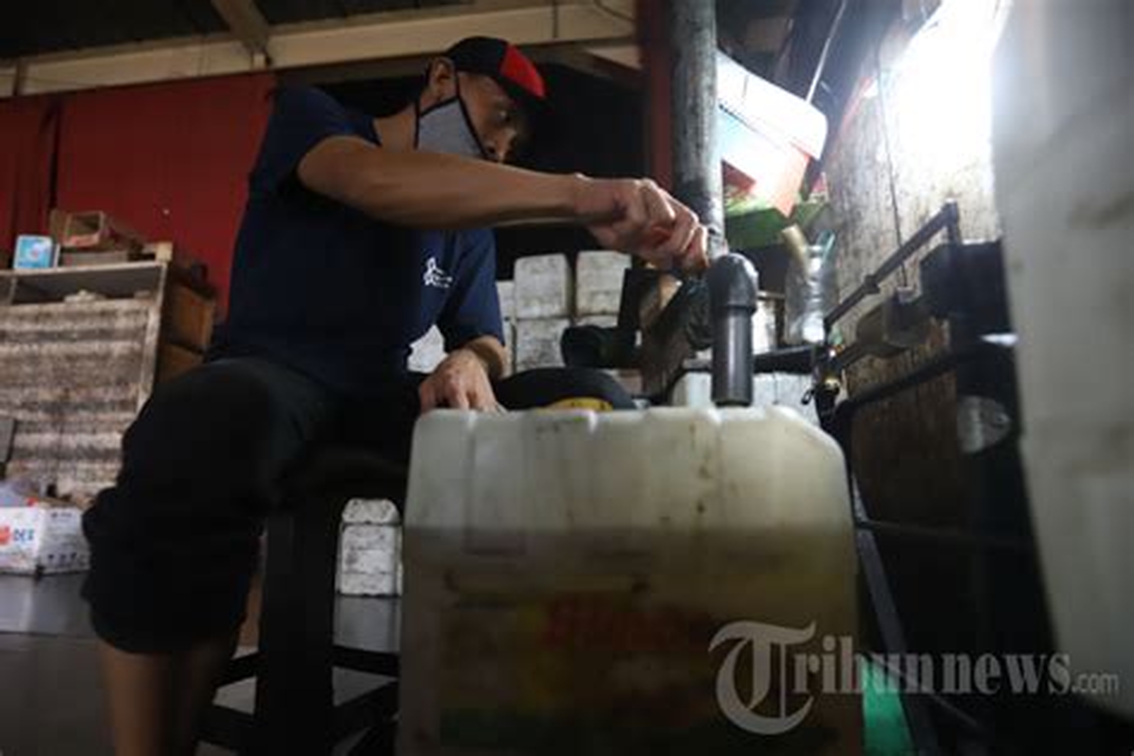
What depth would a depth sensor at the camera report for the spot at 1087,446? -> 51.6 centimetres
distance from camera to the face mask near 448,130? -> 102.7 centimetres
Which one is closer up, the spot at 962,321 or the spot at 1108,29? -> The spot at 1108,29
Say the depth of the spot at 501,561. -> 60.6 centimetres
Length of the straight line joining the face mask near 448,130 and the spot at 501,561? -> 65.5 centimetres
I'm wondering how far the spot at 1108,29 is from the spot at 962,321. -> 23.1 centimetres
